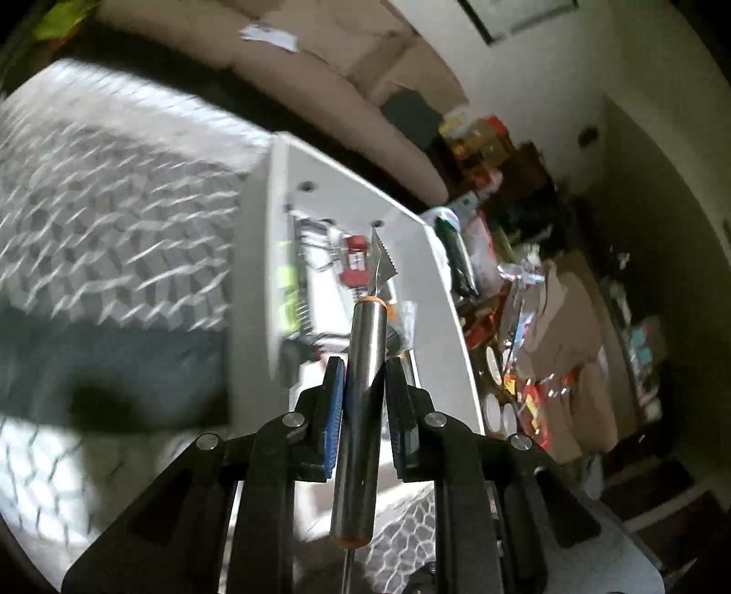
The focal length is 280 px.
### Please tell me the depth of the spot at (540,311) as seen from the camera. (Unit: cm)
114.5cm

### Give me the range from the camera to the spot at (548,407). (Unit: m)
1.306m

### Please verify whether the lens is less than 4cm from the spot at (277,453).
nope

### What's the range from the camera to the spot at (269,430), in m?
0.073m

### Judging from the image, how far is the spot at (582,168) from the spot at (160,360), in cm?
369.3cm

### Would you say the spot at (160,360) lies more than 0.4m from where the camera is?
nope

